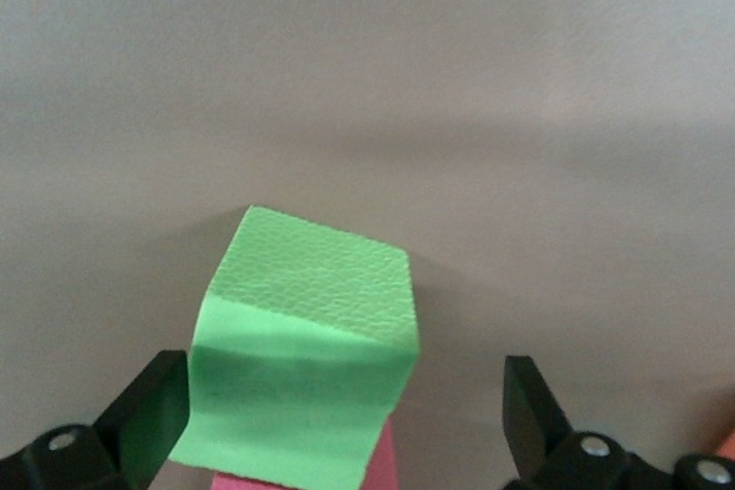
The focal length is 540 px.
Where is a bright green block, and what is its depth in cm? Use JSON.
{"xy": [307, 339], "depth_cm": 14.0}
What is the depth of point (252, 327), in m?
0.14
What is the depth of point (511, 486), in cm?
8.7
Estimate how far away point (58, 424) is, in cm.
22.2
